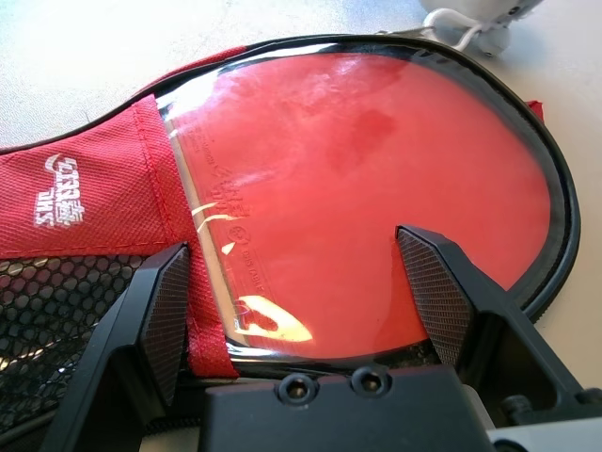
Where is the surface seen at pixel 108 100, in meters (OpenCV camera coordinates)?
(-0.092, -0.063, 0.181)

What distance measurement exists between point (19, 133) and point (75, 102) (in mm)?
29

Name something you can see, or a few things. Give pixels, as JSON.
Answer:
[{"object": "ping-pong paddle", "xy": [363, 178]}]

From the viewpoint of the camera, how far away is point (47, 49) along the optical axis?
0.20 metres

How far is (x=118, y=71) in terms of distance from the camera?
0.627 feet

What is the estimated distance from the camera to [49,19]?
207 mm

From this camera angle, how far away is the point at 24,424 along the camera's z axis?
10.8 centimetres

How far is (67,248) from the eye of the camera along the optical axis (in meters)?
0.13

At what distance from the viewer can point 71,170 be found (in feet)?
0.47

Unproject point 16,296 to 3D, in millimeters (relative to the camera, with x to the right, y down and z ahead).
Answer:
(-91, 23, 119)

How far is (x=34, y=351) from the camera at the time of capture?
0.379 ft

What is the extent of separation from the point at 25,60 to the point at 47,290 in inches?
5.55

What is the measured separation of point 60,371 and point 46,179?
0.07 m

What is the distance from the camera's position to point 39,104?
0.18m
